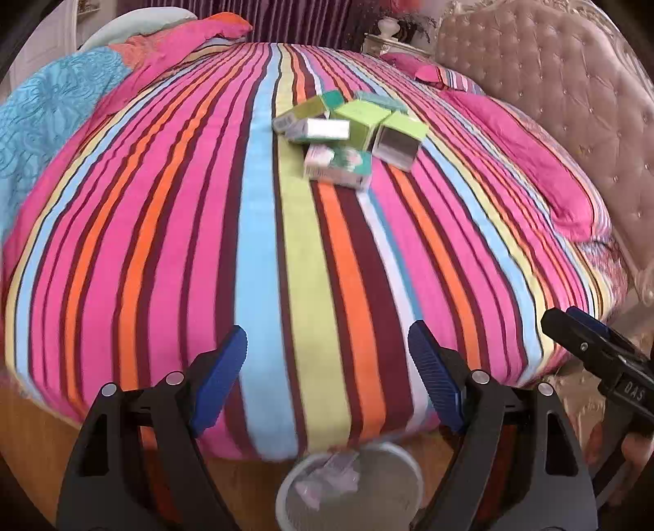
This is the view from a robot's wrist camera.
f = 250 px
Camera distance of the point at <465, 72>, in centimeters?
89.0 centimeters
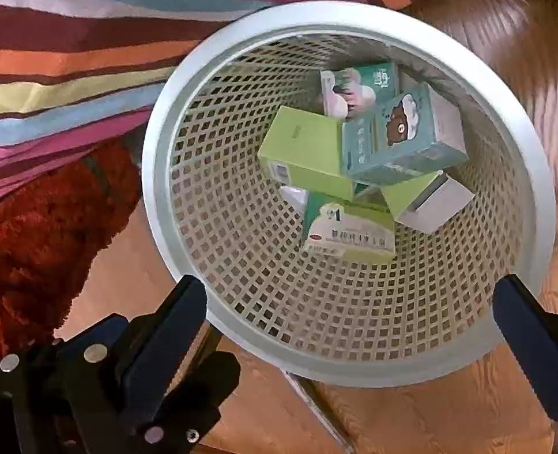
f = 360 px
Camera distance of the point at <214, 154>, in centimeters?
26.3 centimeters
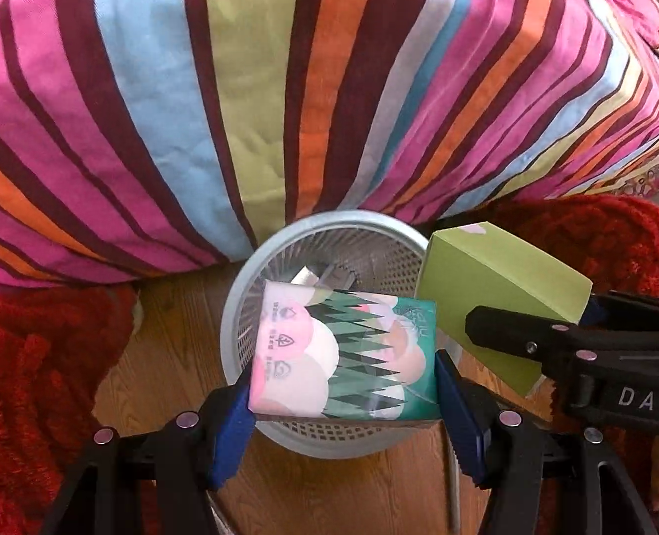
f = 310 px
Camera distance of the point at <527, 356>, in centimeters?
9.2 centimeters
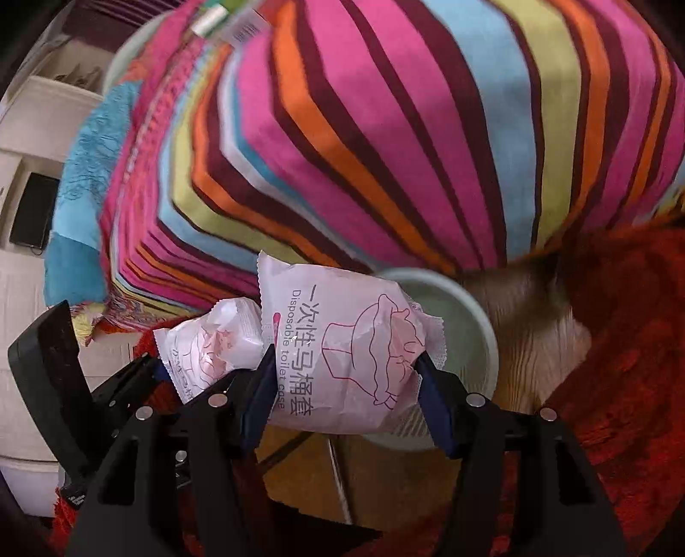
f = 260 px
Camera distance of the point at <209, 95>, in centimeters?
17.2 centimeters
